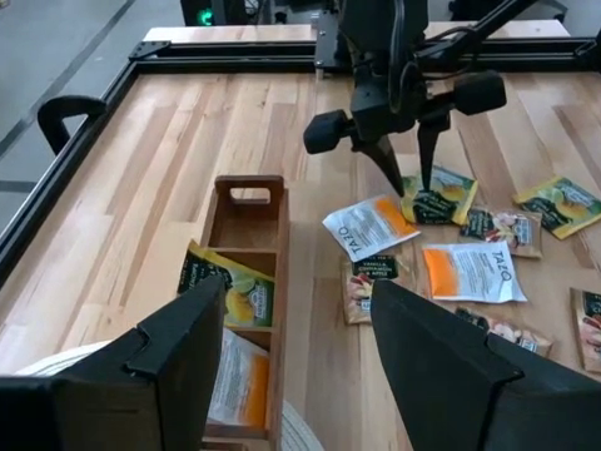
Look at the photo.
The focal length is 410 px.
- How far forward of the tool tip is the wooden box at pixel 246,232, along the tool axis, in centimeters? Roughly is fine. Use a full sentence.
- The gripper's remaining advance to be level with the wooden box at pixel 246,232 is 31 centimeters.
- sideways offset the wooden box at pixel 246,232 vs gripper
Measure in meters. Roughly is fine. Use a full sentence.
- The horizontal offset in the image from the tool tip to the wooden box at pixel 246,232 is 0.04 meters left.
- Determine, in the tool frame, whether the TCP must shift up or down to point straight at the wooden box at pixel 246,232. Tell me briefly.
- The gripper should go down.
